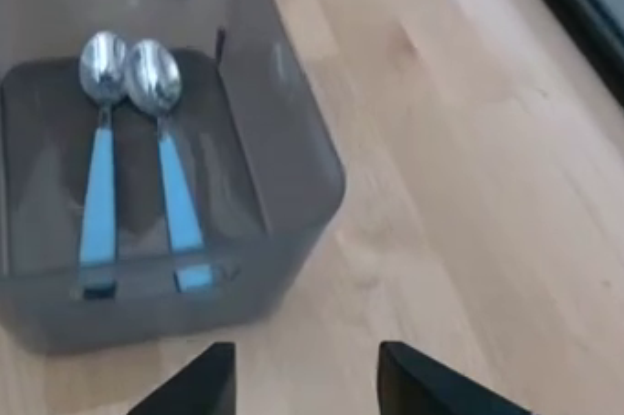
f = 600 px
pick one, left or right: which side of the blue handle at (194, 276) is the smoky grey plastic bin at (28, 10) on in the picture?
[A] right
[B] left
B
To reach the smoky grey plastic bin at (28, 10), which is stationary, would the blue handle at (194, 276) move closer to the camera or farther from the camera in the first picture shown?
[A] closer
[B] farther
B
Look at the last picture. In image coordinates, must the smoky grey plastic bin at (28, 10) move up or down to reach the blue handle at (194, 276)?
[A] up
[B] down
B
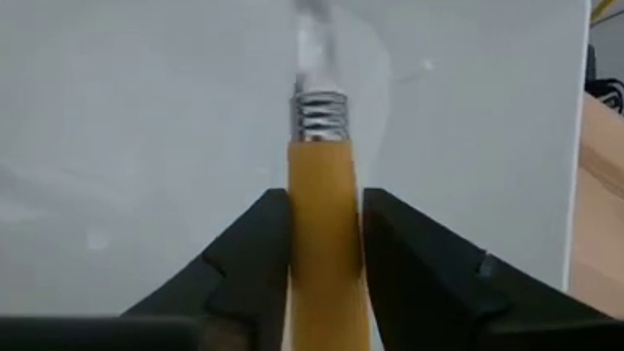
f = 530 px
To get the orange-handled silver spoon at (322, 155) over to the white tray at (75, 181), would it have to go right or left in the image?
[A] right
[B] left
B
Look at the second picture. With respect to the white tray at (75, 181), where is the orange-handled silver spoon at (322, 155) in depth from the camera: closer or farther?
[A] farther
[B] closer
B
